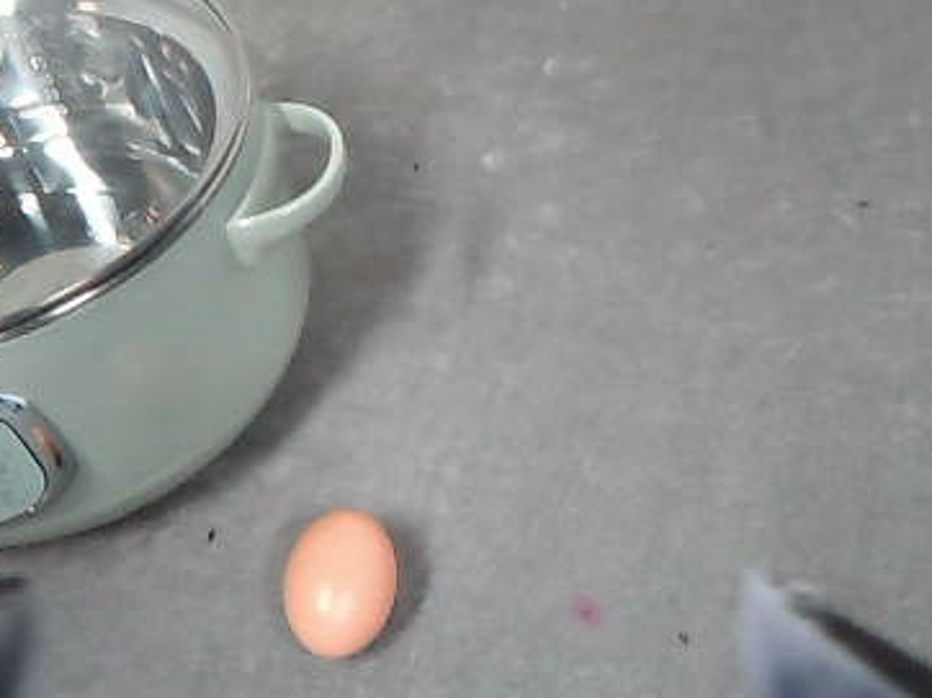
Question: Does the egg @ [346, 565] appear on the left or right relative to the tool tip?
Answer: Left.

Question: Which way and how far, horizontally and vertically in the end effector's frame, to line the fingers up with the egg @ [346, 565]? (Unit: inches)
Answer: Left 1.0 in, then down 5.8 in.

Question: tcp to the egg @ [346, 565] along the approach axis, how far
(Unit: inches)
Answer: 10.3 in.

